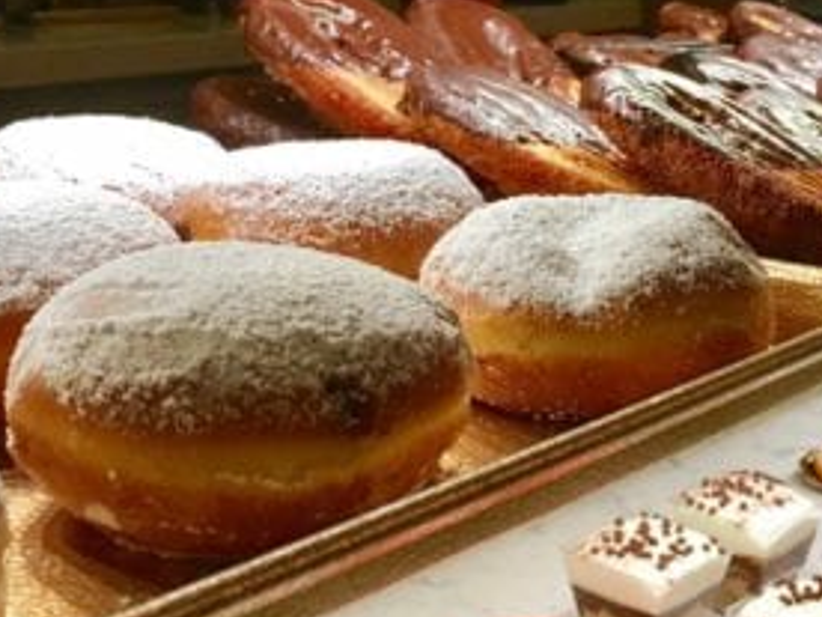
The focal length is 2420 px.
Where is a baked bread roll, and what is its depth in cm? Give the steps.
Location: (233, 391)
Opposite edges: (7, 409), (466, 374)
Span in pixels = sqrt((466 - 7)^2 + (409 - 374)^2) = 460 px
Physical span: about 9.5 cm
Distance from the camera = focal length * physical span / span in pixels = 2420 * 9.5 / 460 = 50.0 cm
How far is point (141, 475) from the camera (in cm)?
49.2
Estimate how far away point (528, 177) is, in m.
0.663
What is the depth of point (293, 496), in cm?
49.6
